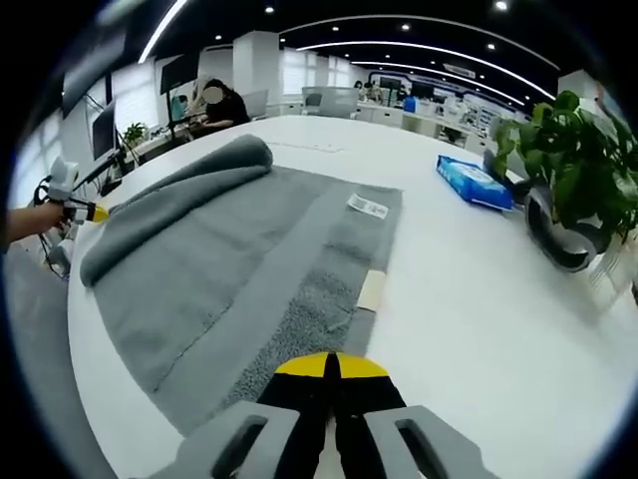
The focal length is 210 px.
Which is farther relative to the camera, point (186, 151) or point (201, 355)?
point (186, 151)

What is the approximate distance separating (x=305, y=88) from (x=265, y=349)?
2.907 meters

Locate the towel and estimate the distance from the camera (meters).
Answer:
(220,270), 0.165 meters

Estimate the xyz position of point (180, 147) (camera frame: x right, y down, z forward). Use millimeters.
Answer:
(-627, -466, 640)

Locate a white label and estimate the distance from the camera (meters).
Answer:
[368,206], 0.245 meters

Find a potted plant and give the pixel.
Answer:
[568, 181]

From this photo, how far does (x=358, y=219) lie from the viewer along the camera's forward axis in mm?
226

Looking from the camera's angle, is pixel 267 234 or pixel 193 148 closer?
pixel 267 234

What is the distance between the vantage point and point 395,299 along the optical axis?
152mm

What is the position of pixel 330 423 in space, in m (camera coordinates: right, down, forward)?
(0.001, 0.089, 0.087)

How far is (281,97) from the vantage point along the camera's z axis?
3.518 m

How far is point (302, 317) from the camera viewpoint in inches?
5.40

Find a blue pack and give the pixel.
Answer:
(477, 181)

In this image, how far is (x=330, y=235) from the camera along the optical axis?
0.666ft

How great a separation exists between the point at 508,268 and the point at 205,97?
2.419 metres

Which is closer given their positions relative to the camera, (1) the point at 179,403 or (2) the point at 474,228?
(1) the point at 179,403

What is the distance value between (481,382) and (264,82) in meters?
4.604

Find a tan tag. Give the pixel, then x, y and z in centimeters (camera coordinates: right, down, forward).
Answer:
[372,289], at (3.3, 2.5, 15.8)

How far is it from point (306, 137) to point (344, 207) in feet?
1.397

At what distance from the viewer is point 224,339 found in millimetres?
118

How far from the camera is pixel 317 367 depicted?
0.087m

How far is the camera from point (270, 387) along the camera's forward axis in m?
0.071
